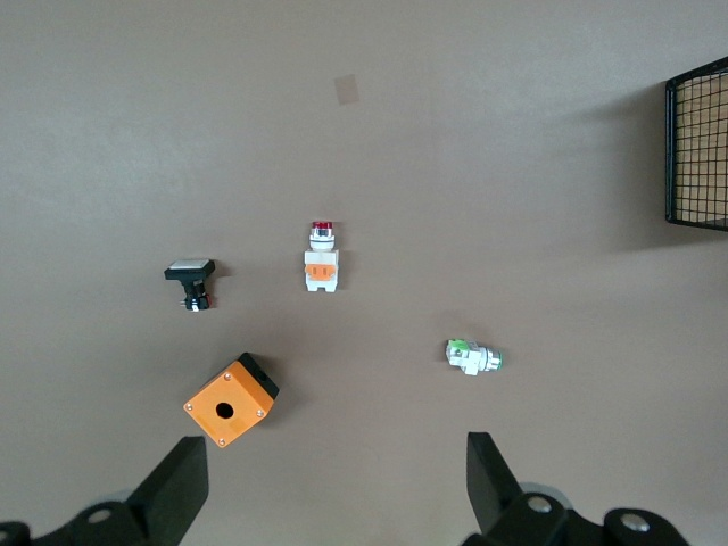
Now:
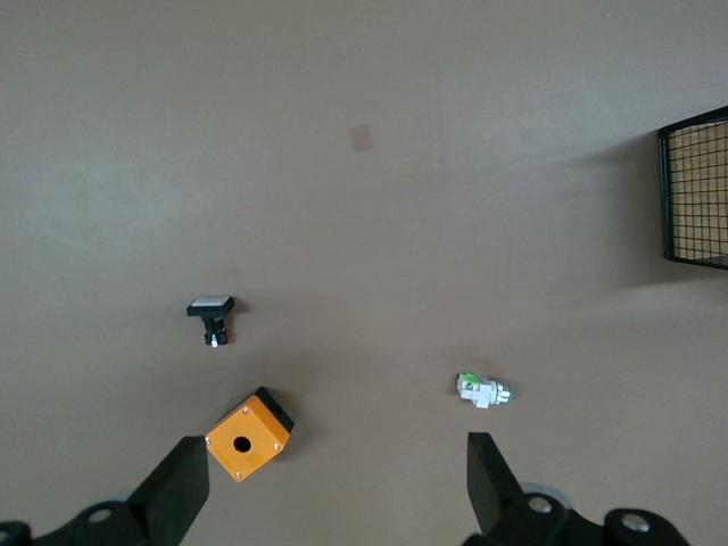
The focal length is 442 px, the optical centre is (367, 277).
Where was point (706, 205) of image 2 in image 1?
[714, 163]
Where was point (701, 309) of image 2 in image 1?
[701, 275]
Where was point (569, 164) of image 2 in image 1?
[569, 118]
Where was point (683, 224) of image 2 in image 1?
[687, 184]
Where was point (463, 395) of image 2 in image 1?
[452, 361]
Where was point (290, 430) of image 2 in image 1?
[274, 396]
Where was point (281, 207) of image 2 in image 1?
[262, 165]
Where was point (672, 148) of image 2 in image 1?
[680, 101]
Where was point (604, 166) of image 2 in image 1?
[607, 121]
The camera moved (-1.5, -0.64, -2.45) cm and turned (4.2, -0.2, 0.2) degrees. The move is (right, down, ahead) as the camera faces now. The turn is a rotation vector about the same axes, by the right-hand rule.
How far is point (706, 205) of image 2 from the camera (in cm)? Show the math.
Same point in image 1: (714, 163)
Lens distortion: small
Without the rotation = (714, 163) rotated by (-4.2, 0.2, -0.2) degrees = (711, 196)
Parallax in y = 196 − 205 = -9 px, too small to triangulate
Depth by eye ≈ 51.1 cm
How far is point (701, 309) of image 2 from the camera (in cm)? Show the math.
Same point in image 1: (701, 275)
Lens distortion: small
Without the rotation = (701, 275) rotated by (-4.2, 0.2, -0.2) degrees = (704, 306)
Parallax in x = 704 − 701 = 3 px, too small to triangulate
Depth by eye ≈ 54.3 cm
